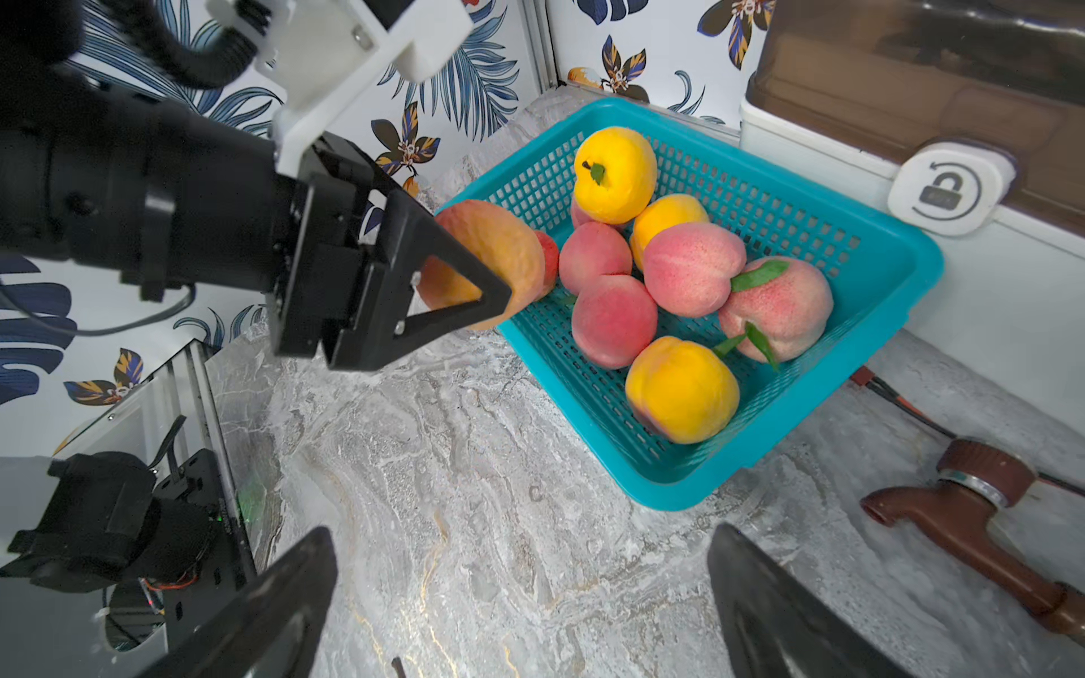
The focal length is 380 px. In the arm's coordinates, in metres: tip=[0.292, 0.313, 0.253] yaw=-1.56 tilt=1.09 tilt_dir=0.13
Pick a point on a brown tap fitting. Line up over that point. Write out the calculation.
Brown tap fitting: at (967, 504)
Going straight down, the gripper lands at: (599, 597)
Error right in the image ≈ 0.238 m
Error up in the image ≈ 0.044 m
Image right, in the arm's axes = (cos(yaw), sin(yaw)) = (cos(-1.56), sin(-1.56)) = (0.011, -1.000)
Image up, in the arm's axes = (-sin(yaw), cos(yaw)) = (1.000, 0.011)
Move = error right × image right + error up × image up = 0.238 × (0.011, -1.000) + 0.044 × (1.000, 0.011) = (0.047, -0.238) m
Goal = tip + move = (0.292, 0.313) + (0.047, -0.238) = (0.339, 0.075) m
Length of the move = √(0.047² + (-0.238)²) = 0.243 m
Lined up to begin with (within 0.02 m)? 0.243 ≥ 0.02, so no
